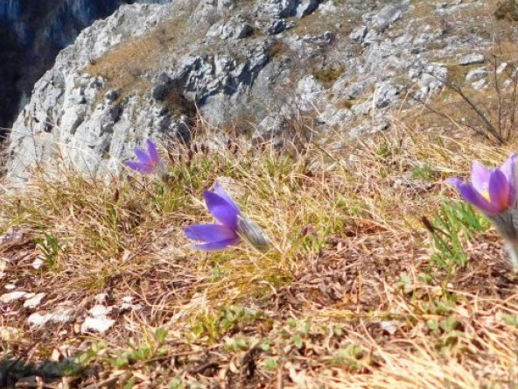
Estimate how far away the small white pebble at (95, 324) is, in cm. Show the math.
Edge pixels: (81, 324), (113, 324)
True span ≈ 2.6 cm
Span in pixels = 113 - 81 = 32 px
Focal length ≈ 730 px
Distance = focal length · true span / span in pixels = 730 · 2.6 / 32 = 59.3 cm
